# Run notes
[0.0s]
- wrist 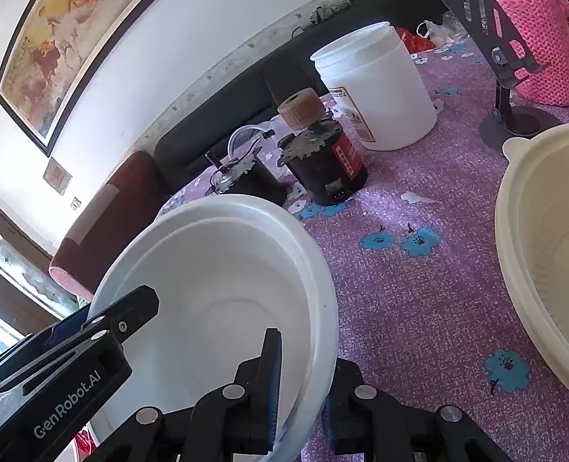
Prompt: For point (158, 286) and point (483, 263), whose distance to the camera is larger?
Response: Point (158, 286)

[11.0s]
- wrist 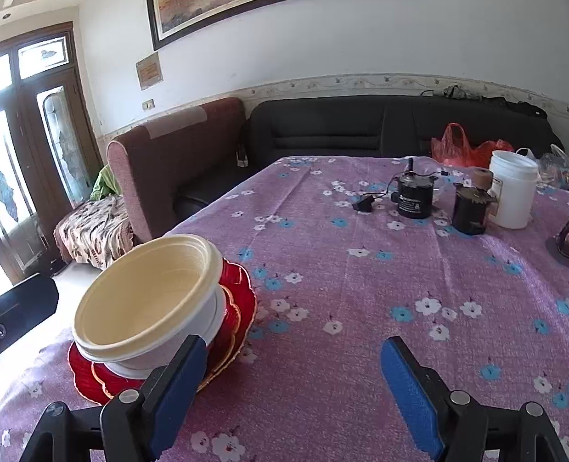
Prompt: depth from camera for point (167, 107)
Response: 2157 mm

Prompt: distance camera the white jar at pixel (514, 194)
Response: 314 mm

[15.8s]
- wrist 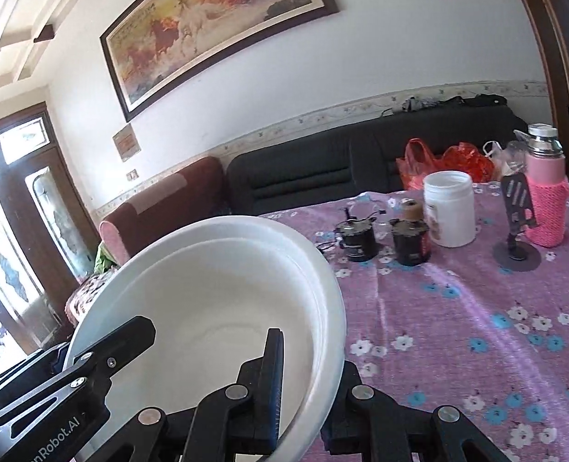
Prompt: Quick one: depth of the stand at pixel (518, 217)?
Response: 296 mm

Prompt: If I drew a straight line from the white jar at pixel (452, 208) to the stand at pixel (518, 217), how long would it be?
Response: 109 mm

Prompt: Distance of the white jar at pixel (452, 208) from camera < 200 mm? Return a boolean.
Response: False

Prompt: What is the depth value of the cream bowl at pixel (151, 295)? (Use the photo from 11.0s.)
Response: 254 mm

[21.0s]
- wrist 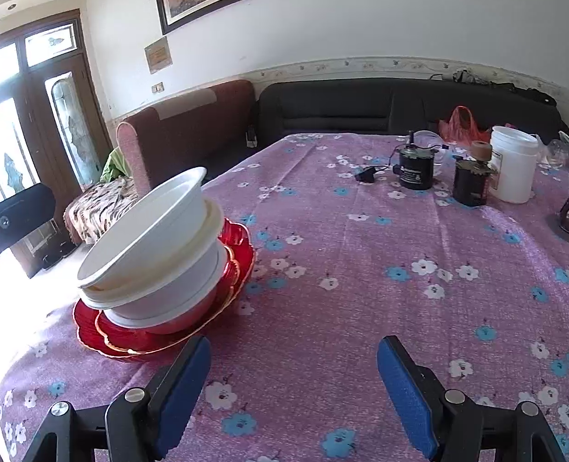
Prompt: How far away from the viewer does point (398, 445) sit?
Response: 131 mm

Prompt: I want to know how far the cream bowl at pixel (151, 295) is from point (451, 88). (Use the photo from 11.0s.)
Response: 1670 mm

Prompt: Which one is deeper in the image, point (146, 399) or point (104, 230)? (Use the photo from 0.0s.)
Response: Point (104, 230)

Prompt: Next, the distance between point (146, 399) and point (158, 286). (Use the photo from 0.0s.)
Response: 72 mm

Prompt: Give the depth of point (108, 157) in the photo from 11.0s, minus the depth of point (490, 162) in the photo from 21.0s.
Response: 833 mm

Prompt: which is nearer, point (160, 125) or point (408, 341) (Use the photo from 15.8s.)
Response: Point (408, 341)

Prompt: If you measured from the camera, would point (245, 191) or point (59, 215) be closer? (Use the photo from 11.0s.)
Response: Point (245, 191)

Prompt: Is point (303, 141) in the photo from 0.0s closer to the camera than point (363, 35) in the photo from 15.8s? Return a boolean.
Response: True

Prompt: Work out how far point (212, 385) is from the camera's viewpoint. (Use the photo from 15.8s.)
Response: 144 mm

